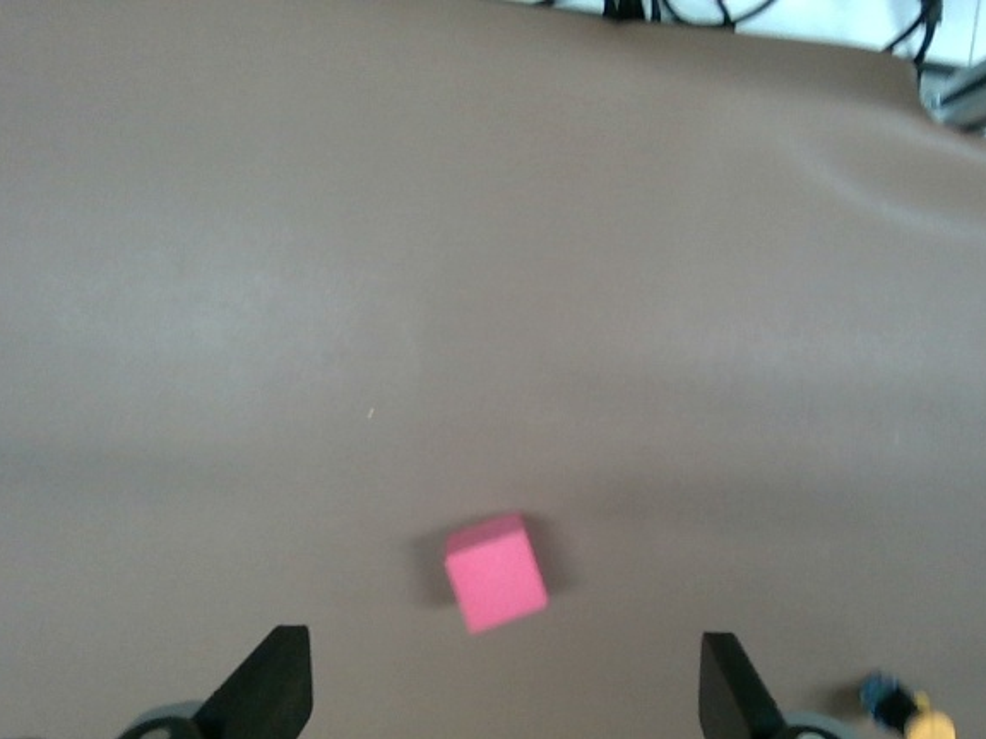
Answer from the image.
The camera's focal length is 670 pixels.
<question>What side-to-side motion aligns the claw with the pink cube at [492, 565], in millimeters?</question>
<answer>Just about 30 millimeters to the left.</answer>
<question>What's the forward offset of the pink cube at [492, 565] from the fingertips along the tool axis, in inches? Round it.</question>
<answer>12 inches in the pointing direction.</answer>
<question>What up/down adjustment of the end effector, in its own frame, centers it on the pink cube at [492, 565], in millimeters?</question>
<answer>Shift 69 millimeters down.</answer>
